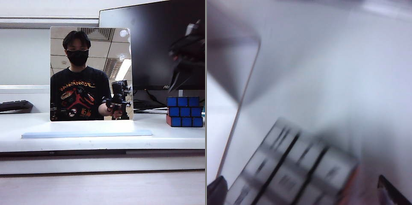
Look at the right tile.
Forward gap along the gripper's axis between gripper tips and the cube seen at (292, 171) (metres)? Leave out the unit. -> 0.007
